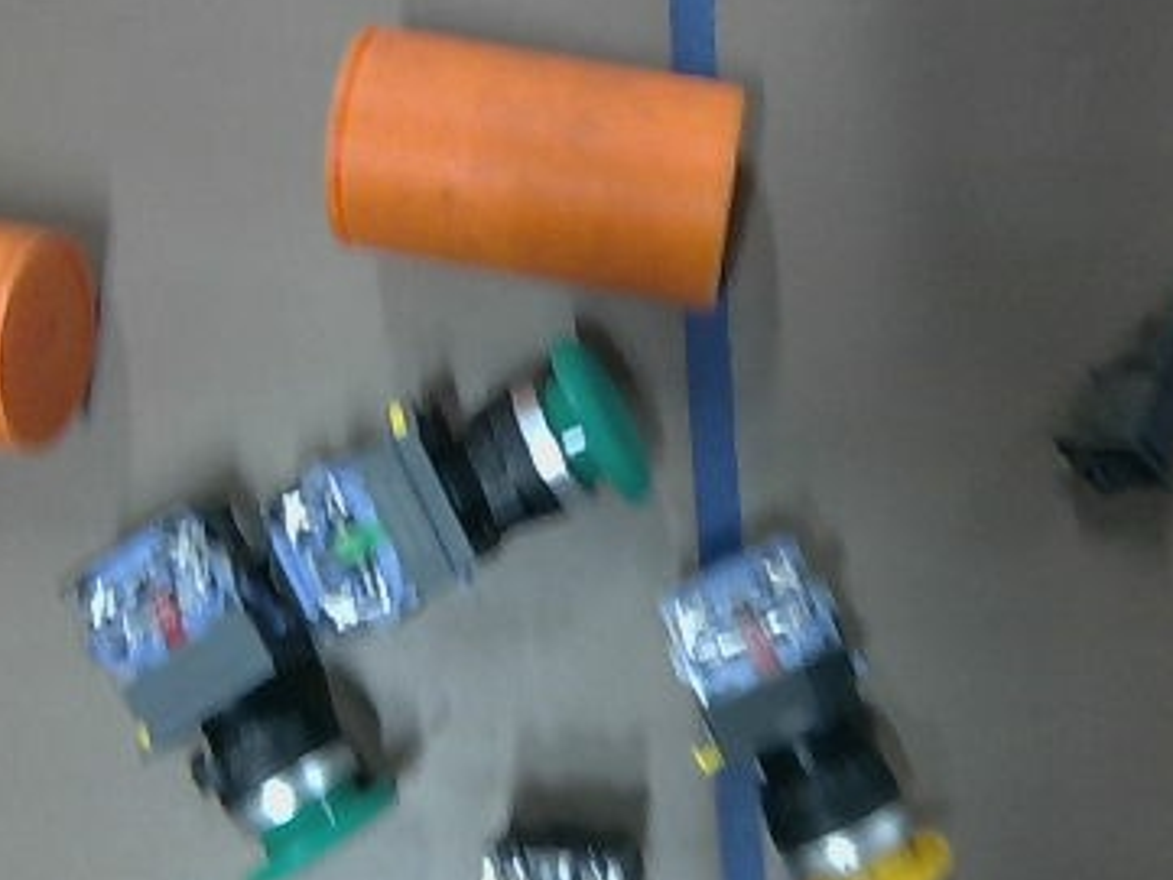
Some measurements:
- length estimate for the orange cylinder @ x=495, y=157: 8.1 centimetres
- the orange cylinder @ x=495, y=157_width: 4.4 centimetres
